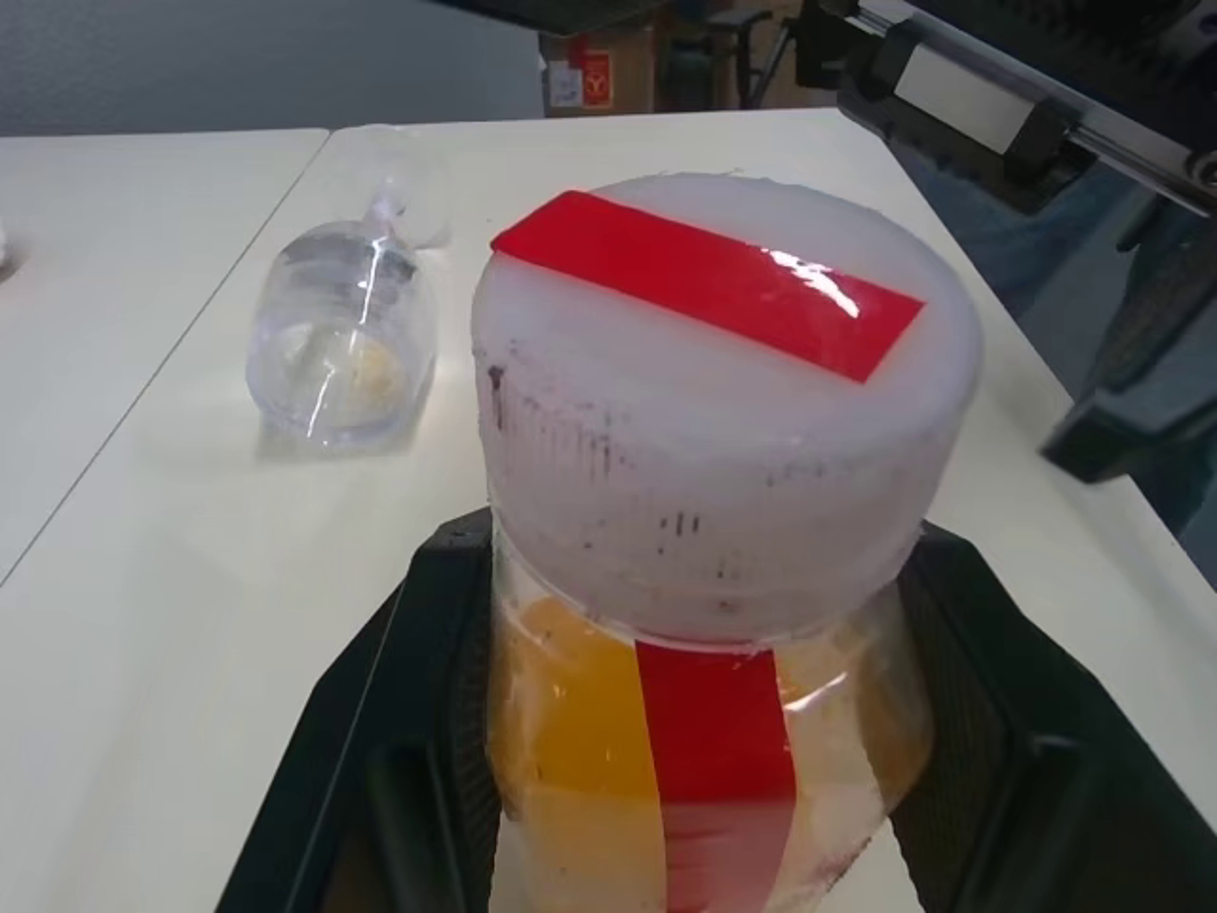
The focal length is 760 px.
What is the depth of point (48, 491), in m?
0.28
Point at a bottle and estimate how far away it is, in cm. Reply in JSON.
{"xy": [712, 723], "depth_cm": 6.2}
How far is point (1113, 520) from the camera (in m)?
0.27
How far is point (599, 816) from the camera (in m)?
0.07
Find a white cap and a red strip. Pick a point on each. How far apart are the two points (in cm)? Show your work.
White cap: at (788, 489), depth: about 5.5 cm
Red strip: at (830, 318), depth: about 6.1 cm
Offset in the image plane: about 1.4 cm
Depth offset = 6.1 - 5.5 = 0.6 cm
Distance = sqrt(offset in the image plane^2 + depth offset^2) = sqrt(1.4^2 + 0.6^2) = 1.5 cm
